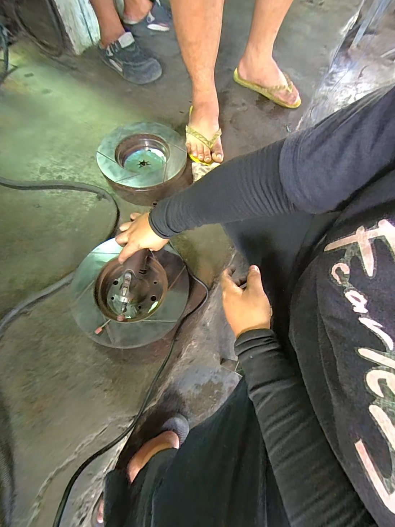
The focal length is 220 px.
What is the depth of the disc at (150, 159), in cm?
66.0
